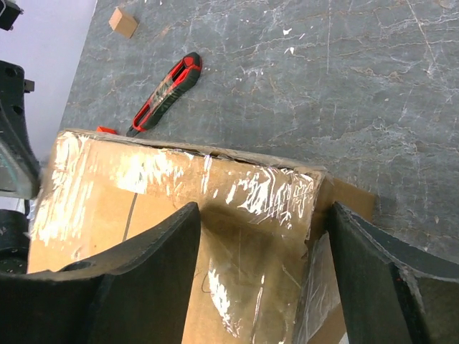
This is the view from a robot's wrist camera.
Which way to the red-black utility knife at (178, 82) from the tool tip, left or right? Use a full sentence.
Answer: In this image, the red-black utility knife at (178, 82) sits on the gripper's left.
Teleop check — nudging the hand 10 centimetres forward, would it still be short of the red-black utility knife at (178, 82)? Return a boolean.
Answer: true
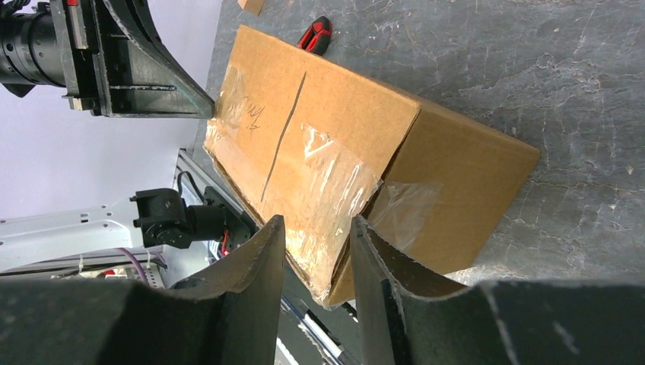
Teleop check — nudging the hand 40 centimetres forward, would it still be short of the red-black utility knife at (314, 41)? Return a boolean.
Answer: false
